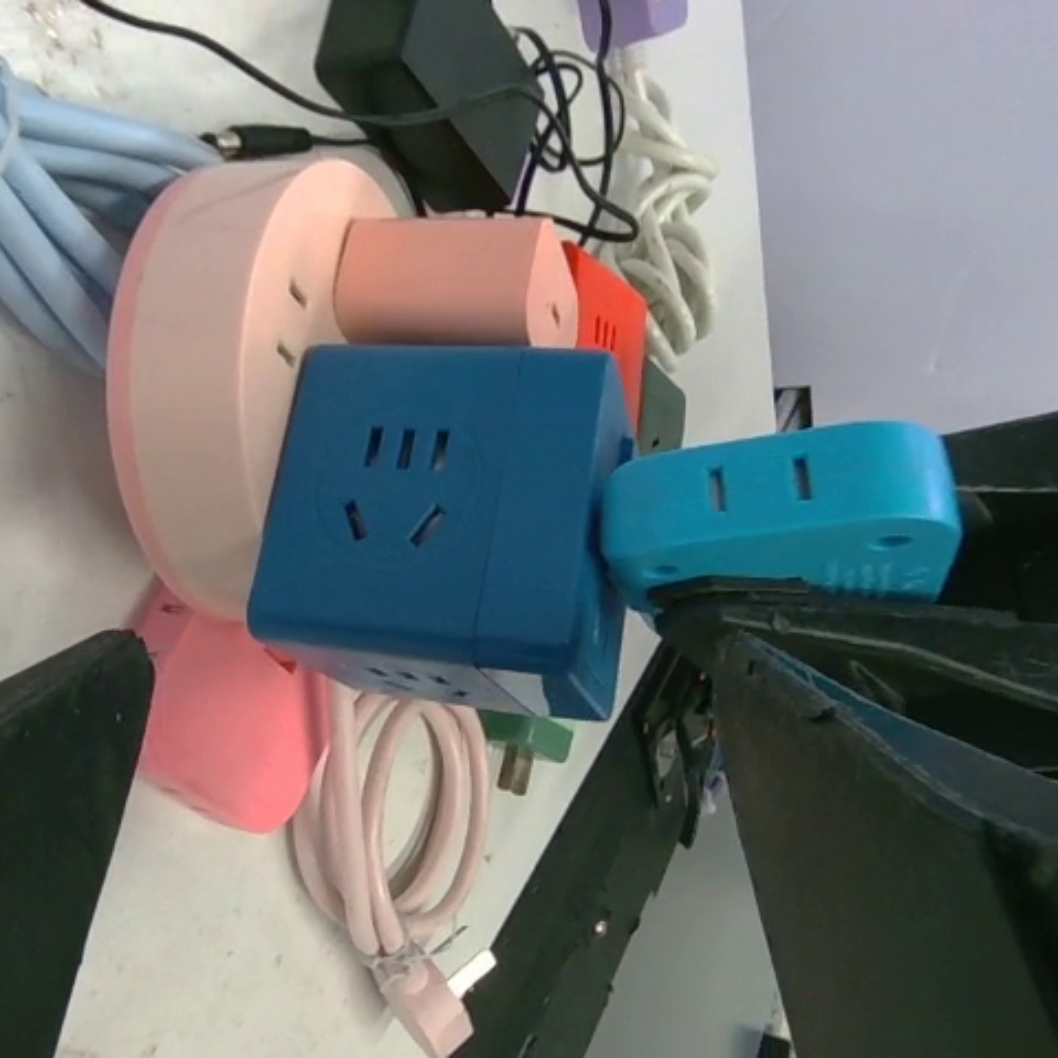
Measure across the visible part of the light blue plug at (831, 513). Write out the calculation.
Actual size ~ 5.3 cm
Opposite edges: (603, 524), (958, 508)
Size in pixels = sqrt((958 - 603)**2 + (524 - 508)**2) = 355 px
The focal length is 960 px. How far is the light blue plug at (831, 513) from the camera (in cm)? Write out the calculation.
Distance from the camera = focal length * actual size / size in pixels = 960 * 5.3 / 355 = 14.3 cm
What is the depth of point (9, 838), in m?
0.10
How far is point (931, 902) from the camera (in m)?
0.08
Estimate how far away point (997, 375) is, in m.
0.71
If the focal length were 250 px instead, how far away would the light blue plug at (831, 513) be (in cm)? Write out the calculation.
Distance from the camera = focal length * actual size / size in pixels = 250 * 5.3 / 355 = 3.7 cm
